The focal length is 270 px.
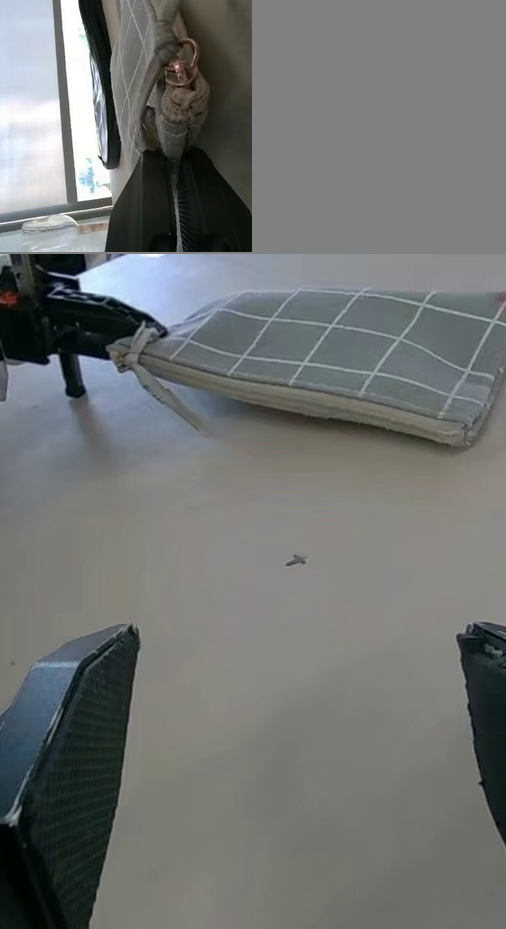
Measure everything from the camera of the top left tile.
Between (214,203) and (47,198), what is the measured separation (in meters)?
0.845

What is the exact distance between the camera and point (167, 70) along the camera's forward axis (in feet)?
0.247

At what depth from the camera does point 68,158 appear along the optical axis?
0.873 m

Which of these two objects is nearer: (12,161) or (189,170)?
(189,170)

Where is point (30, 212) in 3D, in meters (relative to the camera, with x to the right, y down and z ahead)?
(-0.289, 0.265, 0.818)

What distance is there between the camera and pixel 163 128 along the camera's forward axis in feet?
0.249

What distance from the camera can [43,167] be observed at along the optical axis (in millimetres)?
853

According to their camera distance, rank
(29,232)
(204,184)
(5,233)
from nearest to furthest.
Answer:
(204,184) → (29,232) → (5,233)

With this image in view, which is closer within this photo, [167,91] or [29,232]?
[167,91]

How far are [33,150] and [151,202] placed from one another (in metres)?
0.846

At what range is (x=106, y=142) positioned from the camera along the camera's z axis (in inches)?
18.55

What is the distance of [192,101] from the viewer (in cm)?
7.1

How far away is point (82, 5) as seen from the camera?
51.6 centimetres

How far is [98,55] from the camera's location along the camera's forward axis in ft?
1.494

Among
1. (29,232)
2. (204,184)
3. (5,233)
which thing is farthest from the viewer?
(5,233)

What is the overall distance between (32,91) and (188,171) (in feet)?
2.874

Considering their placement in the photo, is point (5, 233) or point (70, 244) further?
point (5, 233)

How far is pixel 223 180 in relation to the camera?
68 millimetres

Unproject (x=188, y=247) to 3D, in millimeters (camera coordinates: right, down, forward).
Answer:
(16, 31, 66)

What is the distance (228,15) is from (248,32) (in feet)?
0.040

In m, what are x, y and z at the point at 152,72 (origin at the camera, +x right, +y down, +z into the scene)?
(0.008, -0.016, 0.079)

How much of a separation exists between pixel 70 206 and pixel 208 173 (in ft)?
2.697

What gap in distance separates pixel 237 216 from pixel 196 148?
2.3 centimetres
